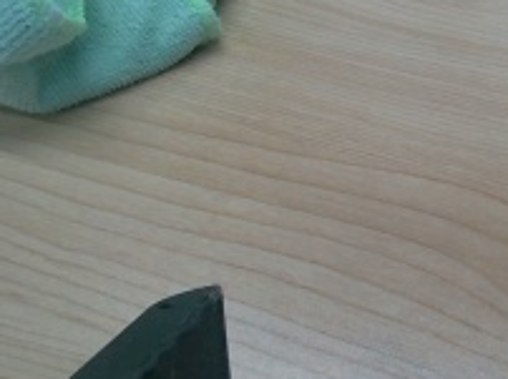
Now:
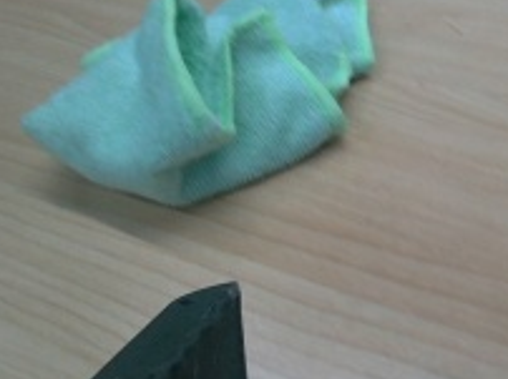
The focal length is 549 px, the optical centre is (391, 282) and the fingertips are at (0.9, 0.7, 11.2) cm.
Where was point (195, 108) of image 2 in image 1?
out of view
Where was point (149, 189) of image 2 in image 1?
out of view
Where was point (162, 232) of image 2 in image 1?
[23, 142]
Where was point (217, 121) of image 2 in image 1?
[58, 9]
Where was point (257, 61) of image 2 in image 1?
out of view
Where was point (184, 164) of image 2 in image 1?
[34, 62]
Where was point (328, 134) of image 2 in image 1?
[200, 35]
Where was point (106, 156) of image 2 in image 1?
out of view
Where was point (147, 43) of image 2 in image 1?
out of view
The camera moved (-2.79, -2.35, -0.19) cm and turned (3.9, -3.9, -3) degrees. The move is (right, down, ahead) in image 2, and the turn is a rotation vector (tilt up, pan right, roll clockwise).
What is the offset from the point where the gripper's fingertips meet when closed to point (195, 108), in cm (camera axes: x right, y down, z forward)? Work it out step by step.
Match in image 1: out of view, so can't triangulate
Estimated depth ≈ 17.9 cm
Right of the camera = (x - centre x) × depth / focal length = (195 - 391) × 17.9 / 549 = -6.4 cm
Down from the camera = (y - centre y) × depth / focal length = (108 - 282) × 17.9 / 549 = -5.7 cm
From the fingertips = (right, down, depth) - fingertips = (-6.4, -5.7, 17.9) - (0.9, 0.7, 11.2) = (-7.3, -6.4, 6.7) cm
Between the fingers? no
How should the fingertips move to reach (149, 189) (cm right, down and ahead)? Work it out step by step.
Match in image 1: out of view, so can't triangulate
Estimated depth ≈ 19.7 cm
Right of the camera = (x - centre x) × depth / focal length = (149 - 391) × 19.7 / 549 = -8.7 cm
Down from the camera = (y - centre y) × depth / focal length = (189 - 282) × 19.7 / 549 = -3.3 cm
From the fingertips = (right, down, depth) - fingertips = (-8.7, -3.3, 19.7) - (0.9, 0.7, 11.2) = (-9.6, -4.0, 8.5) cm
Between the fingers? no
